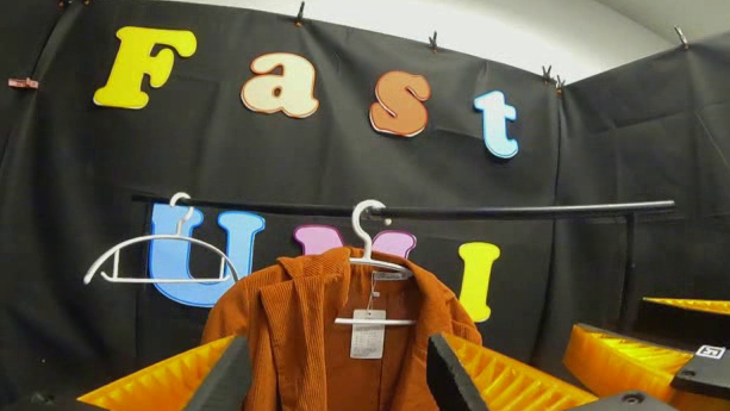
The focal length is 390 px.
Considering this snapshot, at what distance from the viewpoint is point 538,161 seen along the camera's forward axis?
1.17m

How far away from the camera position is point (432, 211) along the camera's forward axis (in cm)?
49.5

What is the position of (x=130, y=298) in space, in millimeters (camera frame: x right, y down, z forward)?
(-624, 305, 866)

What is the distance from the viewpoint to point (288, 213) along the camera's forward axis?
1.884 ft

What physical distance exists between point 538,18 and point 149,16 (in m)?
2.08

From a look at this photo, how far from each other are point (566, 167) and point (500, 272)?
41.5cm

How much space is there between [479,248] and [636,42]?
96.91 inches

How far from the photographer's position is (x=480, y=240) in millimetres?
1126

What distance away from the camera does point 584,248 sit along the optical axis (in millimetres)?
1073

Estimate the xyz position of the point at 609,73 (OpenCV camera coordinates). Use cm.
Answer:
(81.7, -46.4, 100.0)

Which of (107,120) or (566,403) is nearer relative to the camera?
(566,403)

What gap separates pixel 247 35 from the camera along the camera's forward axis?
1.06 meters

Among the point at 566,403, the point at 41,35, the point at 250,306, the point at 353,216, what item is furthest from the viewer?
the point at 41,35

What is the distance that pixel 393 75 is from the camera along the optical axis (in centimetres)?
117.0

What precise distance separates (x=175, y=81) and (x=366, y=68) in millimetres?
604

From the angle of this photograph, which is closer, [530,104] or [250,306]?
[250,306]

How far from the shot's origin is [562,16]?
192.7cm
